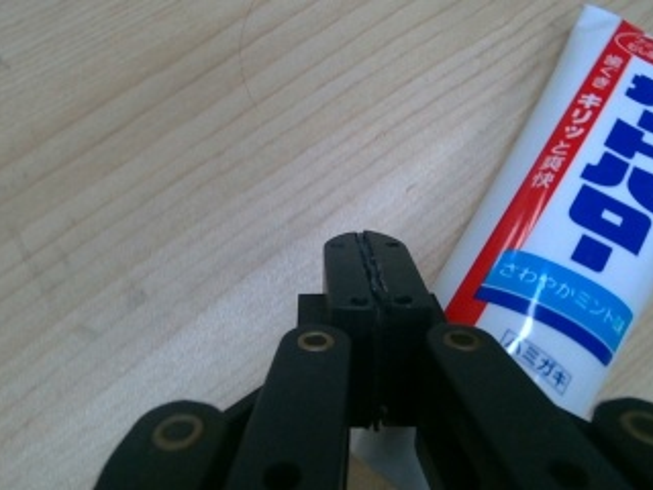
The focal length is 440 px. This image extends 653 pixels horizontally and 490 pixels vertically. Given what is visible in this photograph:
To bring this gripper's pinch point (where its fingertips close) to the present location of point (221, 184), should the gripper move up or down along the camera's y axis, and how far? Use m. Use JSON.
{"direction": "up", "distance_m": 0.026}

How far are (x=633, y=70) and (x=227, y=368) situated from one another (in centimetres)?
14.4

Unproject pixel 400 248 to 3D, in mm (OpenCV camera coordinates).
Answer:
(16, 1, 96)

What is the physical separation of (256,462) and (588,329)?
0.097m

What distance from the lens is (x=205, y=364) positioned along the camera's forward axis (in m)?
0.120

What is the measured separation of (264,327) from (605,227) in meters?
0.095

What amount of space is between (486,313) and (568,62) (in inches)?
3.39

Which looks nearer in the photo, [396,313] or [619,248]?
[396,313]

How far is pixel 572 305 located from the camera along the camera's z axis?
0.368ft

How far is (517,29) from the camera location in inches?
6.01

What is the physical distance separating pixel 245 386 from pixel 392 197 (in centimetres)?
6.9

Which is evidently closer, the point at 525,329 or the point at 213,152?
the point at 525,329

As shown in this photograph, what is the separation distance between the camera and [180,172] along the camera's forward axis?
5.33 inches

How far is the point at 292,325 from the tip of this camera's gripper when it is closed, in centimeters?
2.4

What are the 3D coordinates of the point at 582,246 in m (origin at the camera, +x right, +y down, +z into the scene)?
(0.066, 0.000, 0.116)

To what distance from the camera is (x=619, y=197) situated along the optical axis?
0.392 feet

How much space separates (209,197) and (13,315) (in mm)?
65

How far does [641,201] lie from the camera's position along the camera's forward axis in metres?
0.120

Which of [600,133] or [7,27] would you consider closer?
[600,133]

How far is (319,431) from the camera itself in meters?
0.053

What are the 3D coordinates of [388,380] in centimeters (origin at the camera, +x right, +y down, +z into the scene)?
(1.1, 2.4, 7.9)

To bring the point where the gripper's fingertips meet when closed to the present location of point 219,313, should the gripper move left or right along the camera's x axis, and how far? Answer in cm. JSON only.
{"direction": "left", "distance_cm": 3.7}

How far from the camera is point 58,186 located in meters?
0.133

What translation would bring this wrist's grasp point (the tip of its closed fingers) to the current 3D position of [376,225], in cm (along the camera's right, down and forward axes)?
(0.8, -1.3, 1.9)

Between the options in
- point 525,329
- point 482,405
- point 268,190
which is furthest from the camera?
point 268,190

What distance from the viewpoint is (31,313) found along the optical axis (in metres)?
0.123

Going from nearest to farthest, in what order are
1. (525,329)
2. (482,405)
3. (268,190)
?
(482,405)
(525,329)
(268,190)
